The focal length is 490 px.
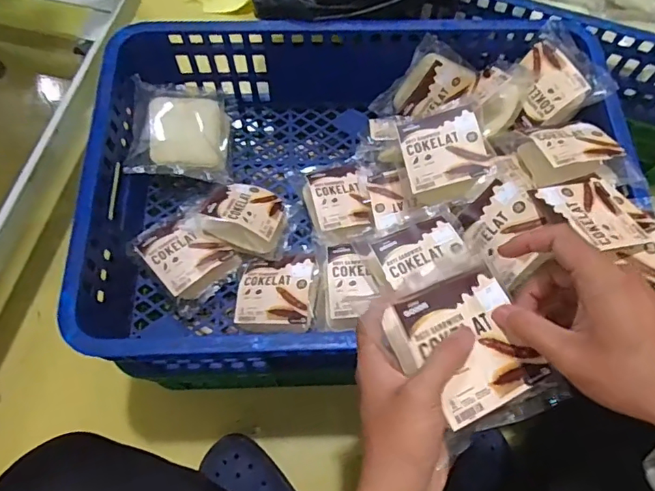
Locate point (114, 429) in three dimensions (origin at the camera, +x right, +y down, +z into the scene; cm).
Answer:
(-29.4, 25.5, 67.4)

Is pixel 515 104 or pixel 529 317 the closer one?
pixel 529 317

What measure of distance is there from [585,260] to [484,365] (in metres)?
0.092

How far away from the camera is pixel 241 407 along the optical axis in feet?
2.301

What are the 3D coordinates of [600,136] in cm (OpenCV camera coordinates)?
(31.3, -12.5, 56.1)

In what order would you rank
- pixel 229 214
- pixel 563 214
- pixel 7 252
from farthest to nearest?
pixel 7 252, pixel 229 214, pixel 563 214

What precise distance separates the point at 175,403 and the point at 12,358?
24.4cm

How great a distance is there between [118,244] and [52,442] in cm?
26.8

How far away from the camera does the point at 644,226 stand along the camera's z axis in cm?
48.1

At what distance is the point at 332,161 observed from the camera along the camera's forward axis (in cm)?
69.1

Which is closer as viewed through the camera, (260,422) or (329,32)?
(329,32)

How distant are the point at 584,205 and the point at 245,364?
40.6 centimetres

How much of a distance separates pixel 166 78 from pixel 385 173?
313mm

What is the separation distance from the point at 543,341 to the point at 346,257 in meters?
0.273

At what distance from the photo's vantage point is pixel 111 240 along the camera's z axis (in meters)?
0.556

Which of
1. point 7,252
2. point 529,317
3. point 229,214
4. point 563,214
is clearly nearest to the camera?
point 529,317

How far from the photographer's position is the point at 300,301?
558 mm

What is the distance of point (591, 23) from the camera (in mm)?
648

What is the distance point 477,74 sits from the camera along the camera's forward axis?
65.9 centimetres

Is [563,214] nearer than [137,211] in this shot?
Yes

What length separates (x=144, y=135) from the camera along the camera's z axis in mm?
634

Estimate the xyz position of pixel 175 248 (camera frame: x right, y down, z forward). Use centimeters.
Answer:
(-18.3, 0.4, 59.3)

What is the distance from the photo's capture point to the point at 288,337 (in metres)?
0.473
